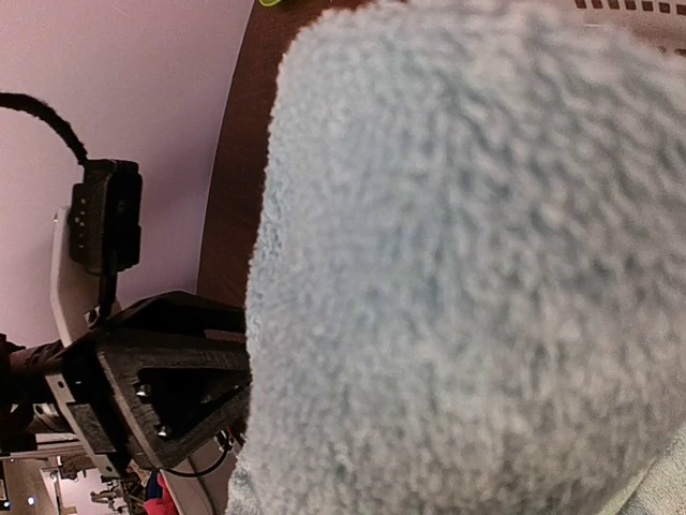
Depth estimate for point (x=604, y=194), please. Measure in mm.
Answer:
39 millimetres
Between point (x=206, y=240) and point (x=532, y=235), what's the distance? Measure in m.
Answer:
0.586 metres
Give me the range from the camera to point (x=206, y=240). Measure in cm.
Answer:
56.9 centimetres
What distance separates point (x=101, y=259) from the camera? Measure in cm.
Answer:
13.4 centimetres
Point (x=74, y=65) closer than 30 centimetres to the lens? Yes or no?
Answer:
no
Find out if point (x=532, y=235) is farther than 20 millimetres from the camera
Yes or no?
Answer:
yes
